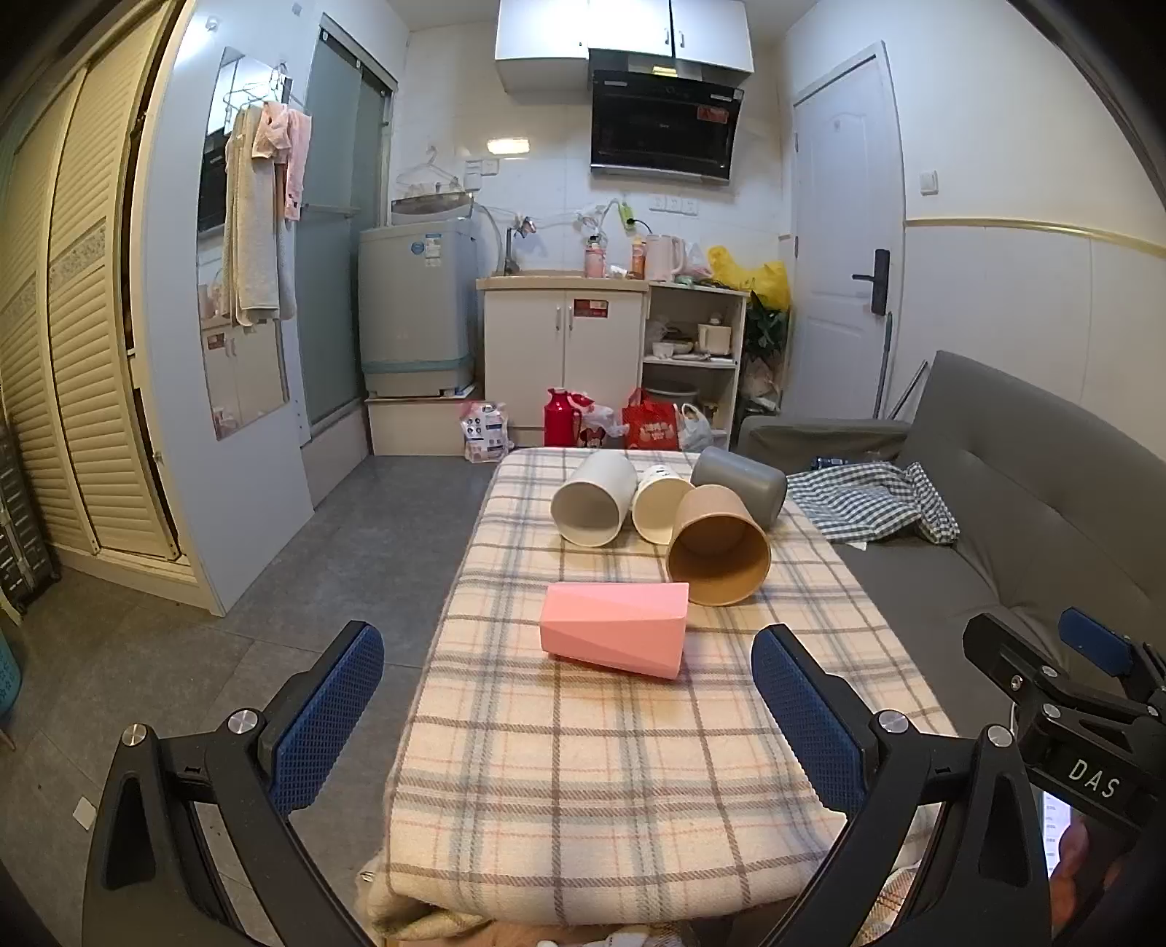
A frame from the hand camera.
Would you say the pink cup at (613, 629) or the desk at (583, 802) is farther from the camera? The pink cup.
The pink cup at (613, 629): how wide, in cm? 5.8 centimeters.
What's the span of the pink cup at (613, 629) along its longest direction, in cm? 9.6 centimeters.
